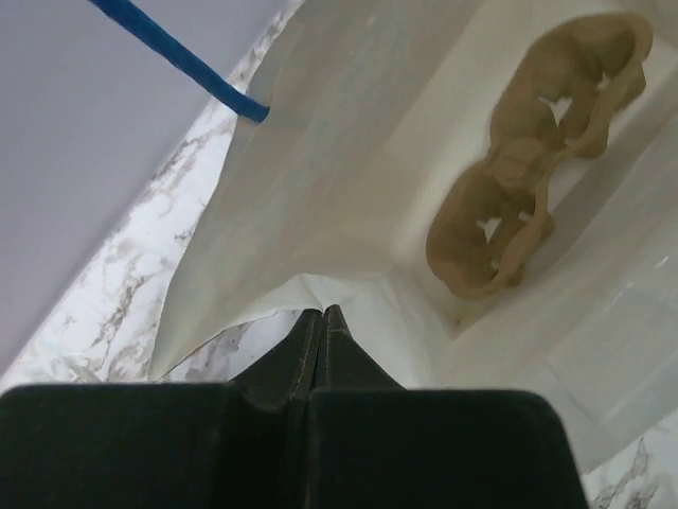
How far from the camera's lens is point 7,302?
46.7 centimetres

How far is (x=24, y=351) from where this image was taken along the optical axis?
1.688 ft

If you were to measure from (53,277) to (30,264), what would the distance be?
0.134 ft

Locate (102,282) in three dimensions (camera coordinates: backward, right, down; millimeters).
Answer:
(-523, -304, 29)

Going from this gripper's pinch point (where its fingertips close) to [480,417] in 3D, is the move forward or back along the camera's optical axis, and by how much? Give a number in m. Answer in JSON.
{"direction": "back", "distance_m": 0.117}

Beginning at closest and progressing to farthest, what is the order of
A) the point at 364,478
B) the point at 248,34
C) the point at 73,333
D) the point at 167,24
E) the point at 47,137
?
the point at 364,478 < the point at 47,137 < the point at 167,24 < the point at 73,333 < the point at 248,34

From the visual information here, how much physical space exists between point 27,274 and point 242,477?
1.809 feet

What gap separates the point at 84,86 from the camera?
1.346 ft

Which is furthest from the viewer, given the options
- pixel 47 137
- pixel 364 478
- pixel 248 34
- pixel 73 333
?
pixel 248 34

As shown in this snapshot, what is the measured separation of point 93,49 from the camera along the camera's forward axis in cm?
39.9

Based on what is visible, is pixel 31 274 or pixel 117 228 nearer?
pixel 31 274

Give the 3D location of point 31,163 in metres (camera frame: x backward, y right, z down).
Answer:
(-0.406, -0.308, -0.095)

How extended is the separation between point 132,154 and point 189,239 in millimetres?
124

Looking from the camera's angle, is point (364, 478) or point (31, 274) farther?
point (31, 274)

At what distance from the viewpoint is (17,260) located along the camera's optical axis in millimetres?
448

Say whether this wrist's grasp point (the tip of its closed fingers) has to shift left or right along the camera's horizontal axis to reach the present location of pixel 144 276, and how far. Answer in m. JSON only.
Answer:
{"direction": "left", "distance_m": 0.240}

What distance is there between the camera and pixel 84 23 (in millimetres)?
379

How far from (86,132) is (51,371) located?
0.293 m

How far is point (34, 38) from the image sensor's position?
35.2 cm

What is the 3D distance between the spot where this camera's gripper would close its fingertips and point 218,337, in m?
0.366

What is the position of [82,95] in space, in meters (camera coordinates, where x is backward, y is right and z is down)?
(-0.413, -0.261, -0.164)

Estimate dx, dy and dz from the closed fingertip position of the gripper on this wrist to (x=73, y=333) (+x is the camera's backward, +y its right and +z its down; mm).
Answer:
(-362, -327, 73)

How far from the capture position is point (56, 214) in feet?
1.514

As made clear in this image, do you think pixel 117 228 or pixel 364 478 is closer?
pixel 364 478

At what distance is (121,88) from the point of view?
1.467 feet

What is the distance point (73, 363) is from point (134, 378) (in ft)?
0.280

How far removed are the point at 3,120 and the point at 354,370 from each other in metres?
0.437
